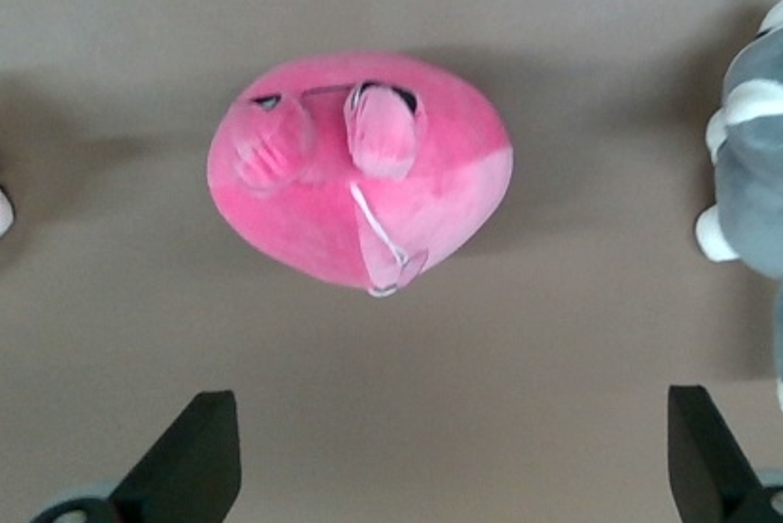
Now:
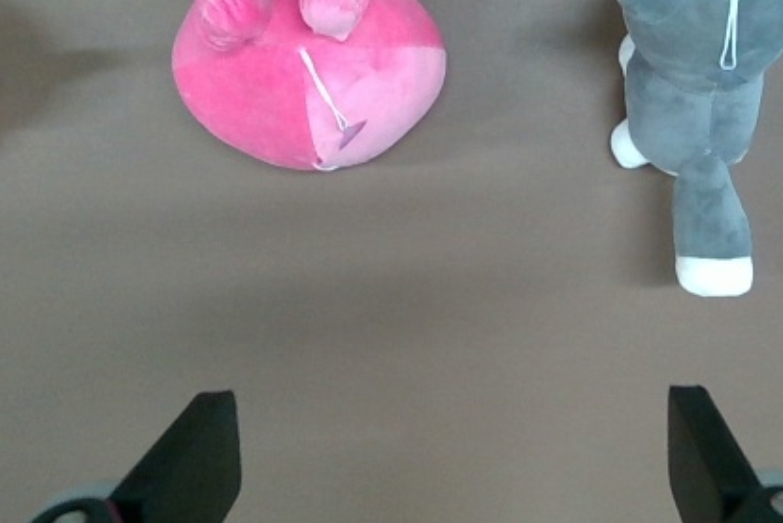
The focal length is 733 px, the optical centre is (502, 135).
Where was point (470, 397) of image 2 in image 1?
[542, 494]
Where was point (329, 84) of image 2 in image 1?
[384, 218]
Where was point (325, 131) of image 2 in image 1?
[381, 265]
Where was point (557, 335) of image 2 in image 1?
[636, 431]
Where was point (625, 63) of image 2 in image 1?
[715, 147]
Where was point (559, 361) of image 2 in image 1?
[638, 458]
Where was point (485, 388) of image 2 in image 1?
[558, 484]
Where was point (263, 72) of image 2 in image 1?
[310, 208]
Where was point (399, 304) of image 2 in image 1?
[463, 400]
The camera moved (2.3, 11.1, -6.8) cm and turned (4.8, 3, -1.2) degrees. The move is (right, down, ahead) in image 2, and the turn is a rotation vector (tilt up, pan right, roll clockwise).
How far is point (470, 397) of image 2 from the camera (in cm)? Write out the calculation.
In image 1: (542, 494)
Lens distortion: small
Corrected for the turn = (542, 494) rotated by (-4.8, -3, 1.2) degrees = (496, 573)
Parallax in y = 573 - 397 = 176 px
Pixels from centre = 573 - 135 = 438 px
Depth = (focal length * move down - pixels from centre * move ahead) / parallax = (733 * 11.1 - 438 * (-6.8)) / 176 = (8136.3 - (-2978.4)) / 176 = 11114.7 / 176 = 63.2 cm
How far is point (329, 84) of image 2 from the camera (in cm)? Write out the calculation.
In image 1: (384, 218)
Lens distortion: small
Corrected for the turn = (384, 218) rotated by (-4.8, -3, 1.2) degrees = (340, 279)
Parallax in y = 279 - 84 = 195 px
Pixels from centre = 279 - 135 = 144 px
Depth = (focal length * move down - pixels from centre * move ahead) / parallax = (733 * 11.1 - 144 * (-6.8)) / 195 = (8136.3 - (-979.2)) / 195 = 9115.5 / 195 = 46.7 cm
